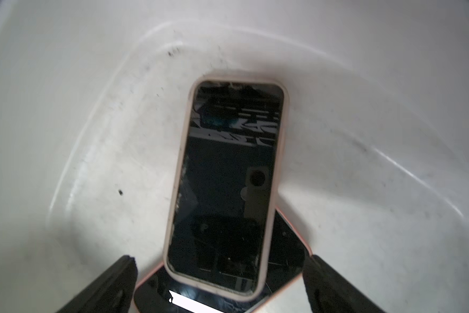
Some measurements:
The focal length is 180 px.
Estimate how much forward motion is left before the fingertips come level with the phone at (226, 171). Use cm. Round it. 6 centimetres from the fingertips.
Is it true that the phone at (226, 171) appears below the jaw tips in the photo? No.
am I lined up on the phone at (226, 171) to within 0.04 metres yes
